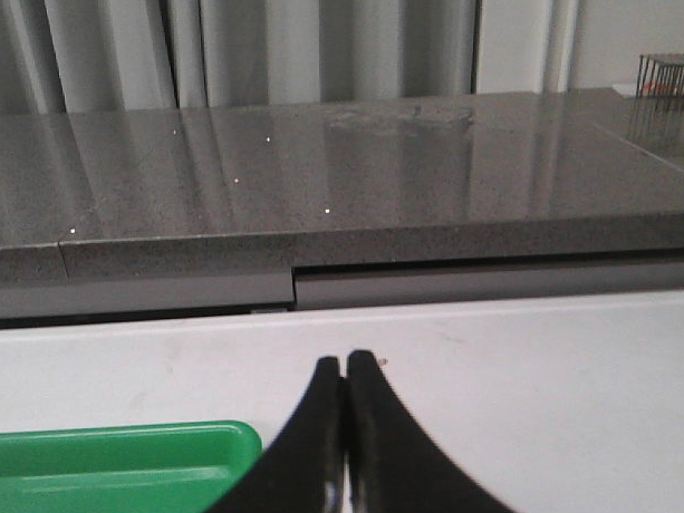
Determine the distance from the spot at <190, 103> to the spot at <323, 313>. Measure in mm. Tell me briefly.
roughly 688 mm
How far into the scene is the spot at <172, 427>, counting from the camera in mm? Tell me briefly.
Close to 414 mm.
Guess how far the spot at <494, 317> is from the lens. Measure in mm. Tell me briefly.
Depth: 575 mm.
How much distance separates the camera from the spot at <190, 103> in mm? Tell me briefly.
Roughly 1099 mm.
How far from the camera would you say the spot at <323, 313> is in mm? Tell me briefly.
592 mm.
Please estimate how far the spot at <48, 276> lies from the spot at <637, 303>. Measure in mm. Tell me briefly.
Roughly 611 mm.
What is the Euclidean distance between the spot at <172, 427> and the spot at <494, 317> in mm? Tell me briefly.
Somewhere around 334 mm.
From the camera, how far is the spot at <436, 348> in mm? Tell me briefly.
Its depth is about 531 mm.
